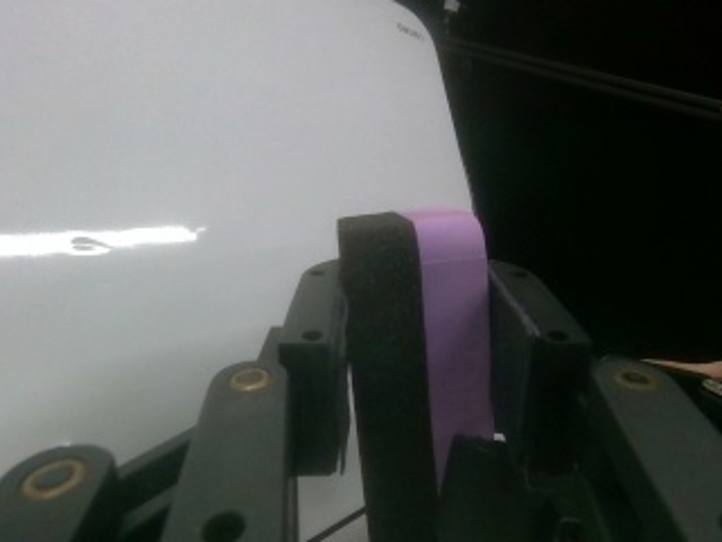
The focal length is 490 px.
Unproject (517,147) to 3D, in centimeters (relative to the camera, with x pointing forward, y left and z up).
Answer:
(98.7, -31.8, 24.9)

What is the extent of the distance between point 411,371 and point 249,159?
0.154 metres

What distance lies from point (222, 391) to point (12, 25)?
16.1cm

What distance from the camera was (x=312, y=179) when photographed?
240 mm

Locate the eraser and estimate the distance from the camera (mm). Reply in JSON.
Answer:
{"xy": [447, 328], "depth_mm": 90}

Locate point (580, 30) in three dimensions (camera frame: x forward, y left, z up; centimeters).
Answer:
(86.6, -39.4, 43.1)

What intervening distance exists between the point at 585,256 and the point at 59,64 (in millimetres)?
945

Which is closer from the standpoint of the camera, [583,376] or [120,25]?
[583,376]

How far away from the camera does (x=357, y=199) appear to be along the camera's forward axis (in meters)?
0.260

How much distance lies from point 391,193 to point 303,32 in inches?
3.84

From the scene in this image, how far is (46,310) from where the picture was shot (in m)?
0.149

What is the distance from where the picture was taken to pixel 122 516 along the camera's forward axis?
0.062 m

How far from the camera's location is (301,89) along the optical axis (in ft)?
0.814

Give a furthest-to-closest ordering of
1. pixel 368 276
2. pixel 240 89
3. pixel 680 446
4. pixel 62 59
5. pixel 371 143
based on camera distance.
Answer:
pixel 371 143 > pixel 240 89 > pixel 62 59 > pixel 368 276 > pixel 680 446

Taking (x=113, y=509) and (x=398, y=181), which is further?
(x=398, y=181)

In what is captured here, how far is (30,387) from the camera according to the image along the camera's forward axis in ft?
0.465

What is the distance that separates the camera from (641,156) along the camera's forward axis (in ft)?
2.762

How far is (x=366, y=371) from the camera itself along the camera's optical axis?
0.089 m
